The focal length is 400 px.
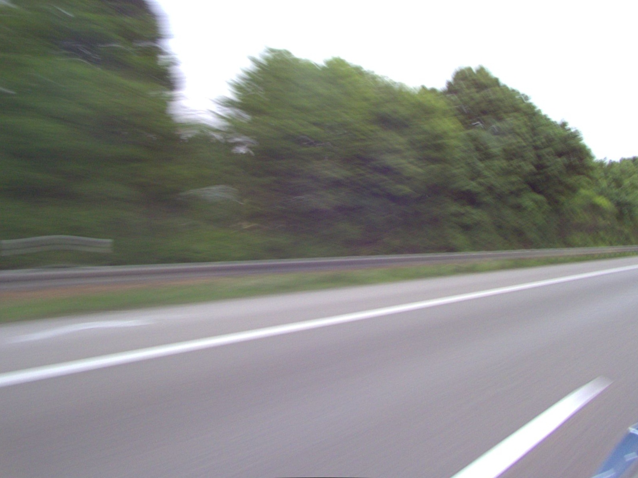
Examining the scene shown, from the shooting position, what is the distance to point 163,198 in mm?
13980

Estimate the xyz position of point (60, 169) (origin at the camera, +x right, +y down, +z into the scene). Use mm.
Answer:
(-7119, -1857, 10963)

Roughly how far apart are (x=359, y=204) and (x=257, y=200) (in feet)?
16.0

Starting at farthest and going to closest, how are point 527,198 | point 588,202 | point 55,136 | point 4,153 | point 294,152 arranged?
point 588,202 → point 527,198 → point 294,152 → point 55,136 → point 4,153

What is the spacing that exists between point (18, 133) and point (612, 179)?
54.7 m

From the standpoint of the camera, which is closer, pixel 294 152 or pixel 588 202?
pixel 294 152

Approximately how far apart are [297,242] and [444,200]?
441 inches

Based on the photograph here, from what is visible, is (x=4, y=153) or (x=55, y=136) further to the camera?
(x=55, y=136)

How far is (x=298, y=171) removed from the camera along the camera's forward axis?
53.2ft

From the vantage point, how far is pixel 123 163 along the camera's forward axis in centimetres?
1231

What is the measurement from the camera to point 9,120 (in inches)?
391

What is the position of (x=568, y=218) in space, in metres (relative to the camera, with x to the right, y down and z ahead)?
(23.53, -1.84, 36.99)

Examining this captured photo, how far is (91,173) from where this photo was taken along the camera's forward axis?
1281 centimetres

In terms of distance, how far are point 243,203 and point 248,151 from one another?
168 inches

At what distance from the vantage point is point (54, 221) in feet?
35.2

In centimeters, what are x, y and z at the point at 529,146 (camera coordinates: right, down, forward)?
(1482, -624, 2758)

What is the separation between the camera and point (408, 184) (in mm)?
19565

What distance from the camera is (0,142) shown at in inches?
387

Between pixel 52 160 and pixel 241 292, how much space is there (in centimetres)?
629

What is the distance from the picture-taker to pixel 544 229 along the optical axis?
30.8 metres

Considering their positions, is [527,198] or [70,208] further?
[527,198]

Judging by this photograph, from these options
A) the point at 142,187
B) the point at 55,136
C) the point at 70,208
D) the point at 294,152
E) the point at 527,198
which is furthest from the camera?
the point at 527,198

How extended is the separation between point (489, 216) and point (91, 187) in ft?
75.8
